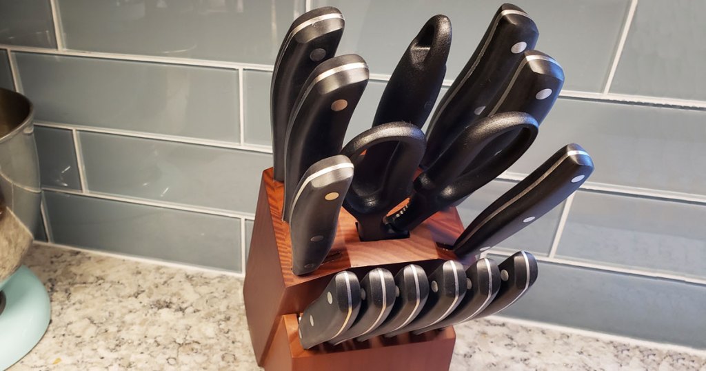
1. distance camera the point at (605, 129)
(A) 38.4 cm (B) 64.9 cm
(B) 64.9 cm
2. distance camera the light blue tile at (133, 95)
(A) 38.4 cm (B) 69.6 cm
(B) 69.6 cm
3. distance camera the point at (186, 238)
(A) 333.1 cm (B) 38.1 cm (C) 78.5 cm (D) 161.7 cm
(C) 78.5 cm
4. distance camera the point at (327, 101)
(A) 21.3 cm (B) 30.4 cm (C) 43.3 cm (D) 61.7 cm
(C) 43.3 cm
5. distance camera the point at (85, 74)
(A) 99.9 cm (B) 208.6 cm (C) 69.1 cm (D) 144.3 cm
(C) 69.1 cm
